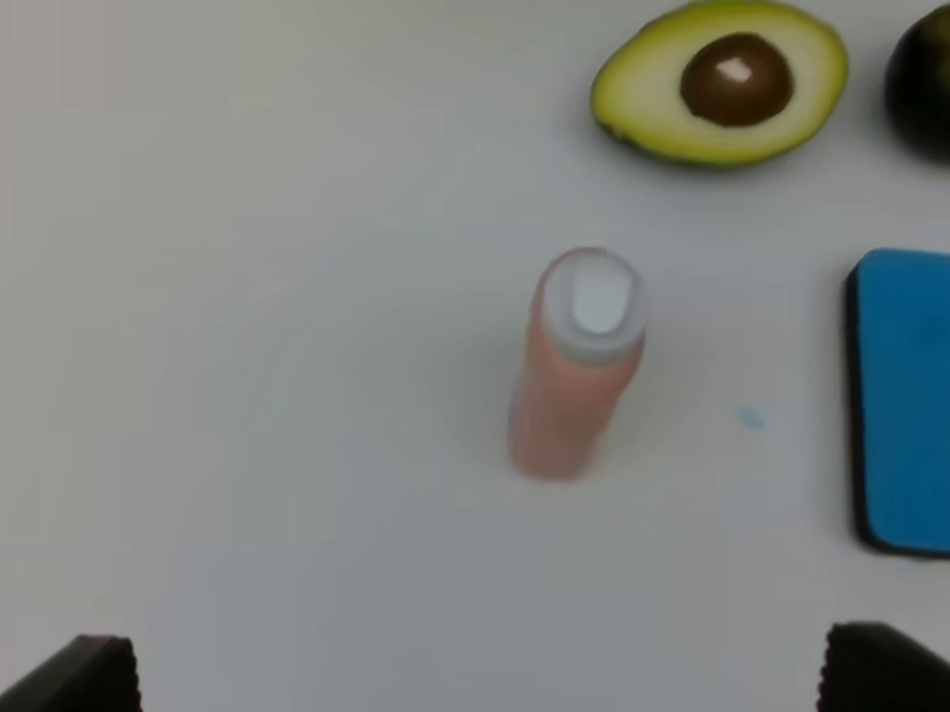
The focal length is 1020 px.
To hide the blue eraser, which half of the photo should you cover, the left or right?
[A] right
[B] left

A

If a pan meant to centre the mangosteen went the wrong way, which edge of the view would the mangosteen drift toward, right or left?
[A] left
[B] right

B

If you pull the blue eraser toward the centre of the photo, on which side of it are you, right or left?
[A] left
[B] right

A

